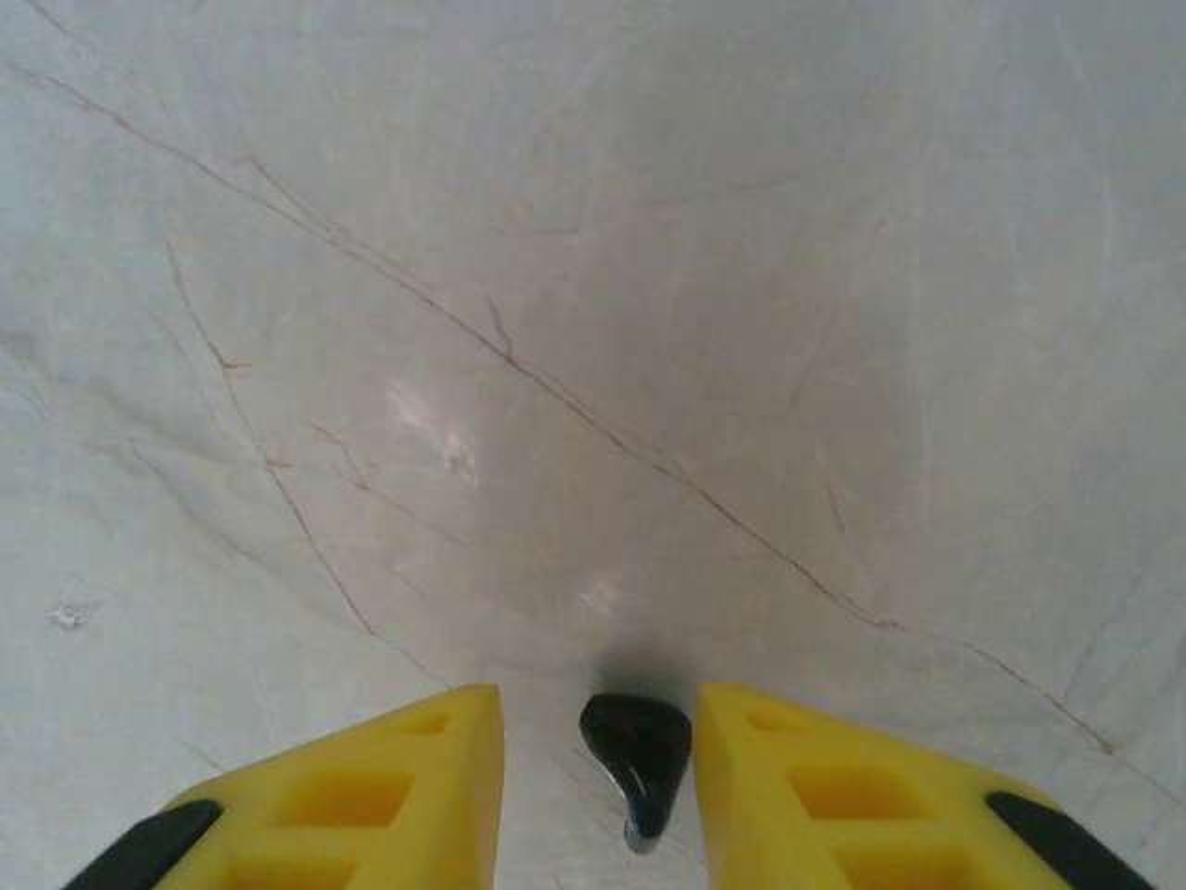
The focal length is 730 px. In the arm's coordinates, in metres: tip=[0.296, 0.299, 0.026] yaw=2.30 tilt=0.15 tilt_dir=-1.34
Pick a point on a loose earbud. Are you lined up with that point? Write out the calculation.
Loose earbud: at (634, 748)
Going straight down, the gripper lands at: (607, 651)
Offset right in the picture ≈ 0.005 m
Offset up in the picture ≈ -0.008 m
Picture right, in the arm's axes = (cos(yaw), sin(yaw)) = (cos(2.30), sin(2.30)) = (-0.666, 0.746)
Picture up, in the arm's axes = (-sin(yaw), cos(yaw)) = (-0.746, -0.666)
Move = offset right × picture right + offset up × picture up = 0.005 × (-0.666, 0.746) + (-0.008) × (-0.746, -0.666) = (0.003, 0.009) m
Target = tip + move = (0.296, 0.299) + (0.003, 0.009) = (0.299, 0.308) m
Length of the move = √(0.003² + 0.009²) = 0.009 m
Lined up (within 0.02 m)? 0.009 < 0.02, so yes
